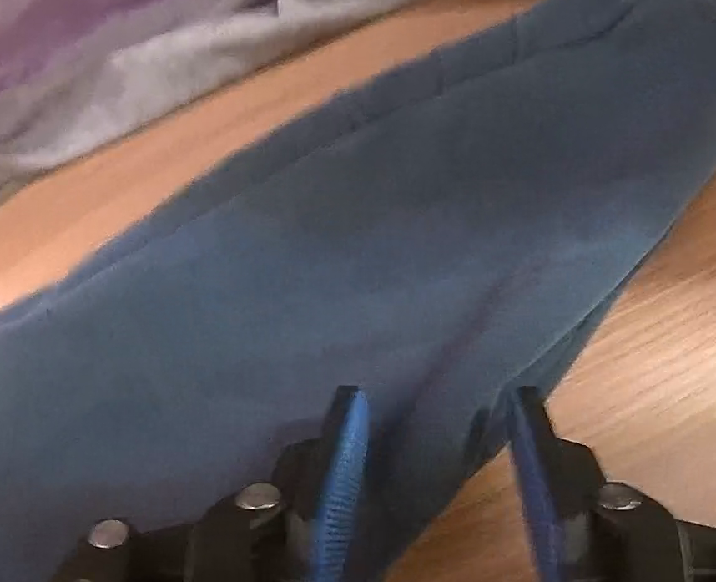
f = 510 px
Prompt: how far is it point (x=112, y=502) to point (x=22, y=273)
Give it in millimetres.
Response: 183 mm

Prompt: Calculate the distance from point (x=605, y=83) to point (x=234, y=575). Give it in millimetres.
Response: 211 mm

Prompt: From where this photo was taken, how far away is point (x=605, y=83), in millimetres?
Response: 183 mm

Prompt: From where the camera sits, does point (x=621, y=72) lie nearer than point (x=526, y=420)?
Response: No

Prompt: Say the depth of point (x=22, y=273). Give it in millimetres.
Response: 269 mm

